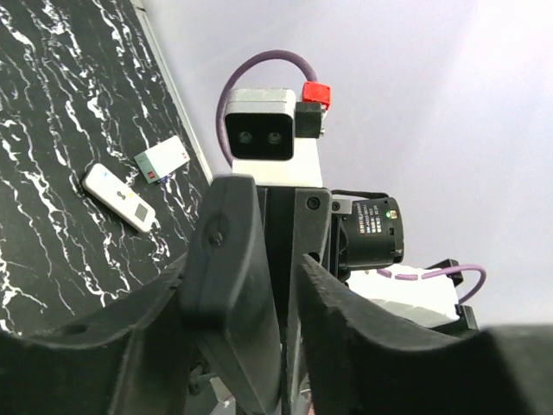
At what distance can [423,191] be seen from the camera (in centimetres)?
76.4

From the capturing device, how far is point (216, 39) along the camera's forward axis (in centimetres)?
83.6

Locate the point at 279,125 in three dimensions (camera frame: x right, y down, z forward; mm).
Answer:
(1, -48, 219)

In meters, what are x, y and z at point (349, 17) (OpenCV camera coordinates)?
(0.139, -0.364, 0.727)

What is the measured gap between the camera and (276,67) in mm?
800

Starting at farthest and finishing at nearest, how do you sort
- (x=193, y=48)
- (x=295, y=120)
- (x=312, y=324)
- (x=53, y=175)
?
1. (x=193, y=48)
2. (x=53, y=175)
3. (x=295, y=120)
4. (x=312, y=324)

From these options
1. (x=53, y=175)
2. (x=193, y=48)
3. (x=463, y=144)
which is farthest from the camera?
(x=193, y=48)

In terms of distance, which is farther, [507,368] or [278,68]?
[278,68]

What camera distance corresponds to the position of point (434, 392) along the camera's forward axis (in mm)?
40

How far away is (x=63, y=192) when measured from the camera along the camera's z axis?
20.22 inches

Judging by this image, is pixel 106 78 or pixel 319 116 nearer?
pixel 319 116

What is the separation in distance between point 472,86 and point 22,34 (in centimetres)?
74.1

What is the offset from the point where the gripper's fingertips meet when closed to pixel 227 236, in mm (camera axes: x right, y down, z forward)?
(0, -12, -56)

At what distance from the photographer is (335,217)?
0.239m

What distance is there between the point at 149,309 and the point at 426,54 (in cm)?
74.3

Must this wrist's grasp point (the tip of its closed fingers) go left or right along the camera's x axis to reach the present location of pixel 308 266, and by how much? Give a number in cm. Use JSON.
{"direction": "right", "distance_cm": 2.2}

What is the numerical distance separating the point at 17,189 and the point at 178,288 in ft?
1.553

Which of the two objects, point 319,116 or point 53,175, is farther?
point 53,175

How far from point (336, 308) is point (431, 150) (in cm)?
72.0

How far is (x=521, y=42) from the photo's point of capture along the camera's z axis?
63.9cm

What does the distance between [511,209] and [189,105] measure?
721mm

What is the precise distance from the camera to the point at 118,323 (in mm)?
75

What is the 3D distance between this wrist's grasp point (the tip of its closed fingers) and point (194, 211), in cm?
64.7

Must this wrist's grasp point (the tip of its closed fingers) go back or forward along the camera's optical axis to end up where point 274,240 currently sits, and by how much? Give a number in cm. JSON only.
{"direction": "forward", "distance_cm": 7.7}

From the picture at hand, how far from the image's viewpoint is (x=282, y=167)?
240mm

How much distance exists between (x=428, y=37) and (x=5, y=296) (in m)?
0.764

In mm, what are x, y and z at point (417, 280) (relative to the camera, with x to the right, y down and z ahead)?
(165, 86, 448)
